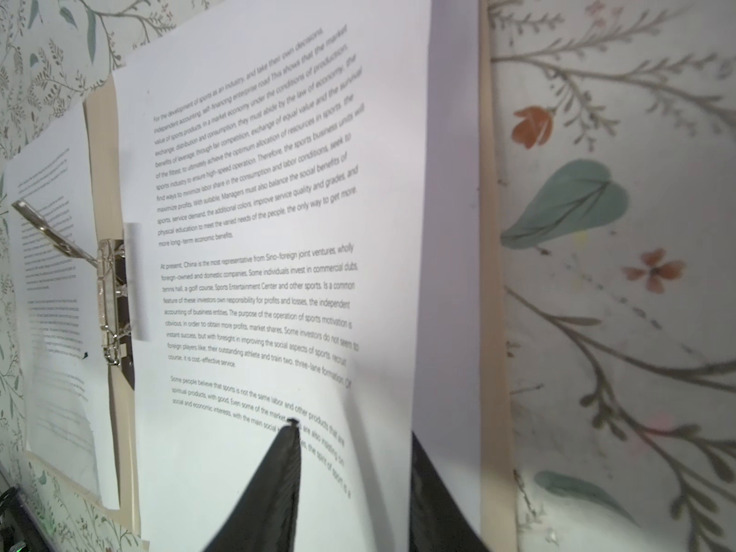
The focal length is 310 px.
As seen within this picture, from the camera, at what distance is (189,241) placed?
167mm

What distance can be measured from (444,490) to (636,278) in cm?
7.3

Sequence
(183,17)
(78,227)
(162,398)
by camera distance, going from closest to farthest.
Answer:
(183,17) → (162,398) → (78,227)

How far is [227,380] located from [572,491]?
0.488ft

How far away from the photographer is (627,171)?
8.8 cm

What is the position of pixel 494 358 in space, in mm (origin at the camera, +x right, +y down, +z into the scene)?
(40, 25, 104)

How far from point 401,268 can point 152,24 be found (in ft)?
0.710

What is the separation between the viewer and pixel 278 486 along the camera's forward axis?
6.9 centimetres

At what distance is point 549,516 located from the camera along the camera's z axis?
102 mm

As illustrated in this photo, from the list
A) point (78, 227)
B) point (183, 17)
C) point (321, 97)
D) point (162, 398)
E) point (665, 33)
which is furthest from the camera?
point (78, 227)

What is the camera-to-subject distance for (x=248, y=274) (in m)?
0.148

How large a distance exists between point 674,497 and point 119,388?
292mm

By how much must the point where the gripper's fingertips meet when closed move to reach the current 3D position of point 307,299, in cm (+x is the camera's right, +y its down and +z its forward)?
(-1.9, -3.9, 3.7)

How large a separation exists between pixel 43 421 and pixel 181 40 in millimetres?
375

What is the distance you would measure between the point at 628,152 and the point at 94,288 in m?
0.315

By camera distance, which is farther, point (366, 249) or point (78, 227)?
point (78, 227)

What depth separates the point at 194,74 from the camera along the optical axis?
0.519ft

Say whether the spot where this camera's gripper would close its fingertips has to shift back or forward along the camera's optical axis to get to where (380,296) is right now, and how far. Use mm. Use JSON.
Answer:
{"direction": "forward", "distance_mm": 22}

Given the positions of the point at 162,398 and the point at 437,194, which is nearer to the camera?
the point at 437,194

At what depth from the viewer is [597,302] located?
93 mm

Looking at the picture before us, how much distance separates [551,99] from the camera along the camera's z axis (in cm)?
9.4

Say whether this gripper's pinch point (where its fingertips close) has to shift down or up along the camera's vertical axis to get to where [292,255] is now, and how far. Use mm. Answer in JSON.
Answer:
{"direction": "up", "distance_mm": 57}

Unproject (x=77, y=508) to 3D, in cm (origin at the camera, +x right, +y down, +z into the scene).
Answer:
(-27.2, 20.3, 27.3)

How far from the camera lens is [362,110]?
11.6 centimetres

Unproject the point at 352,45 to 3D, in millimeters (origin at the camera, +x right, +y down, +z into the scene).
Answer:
(-6, -83, 116)

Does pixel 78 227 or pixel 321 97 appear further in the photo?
pixel 78 227

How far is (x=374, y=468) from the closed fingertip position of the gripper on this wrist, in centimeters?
4.0
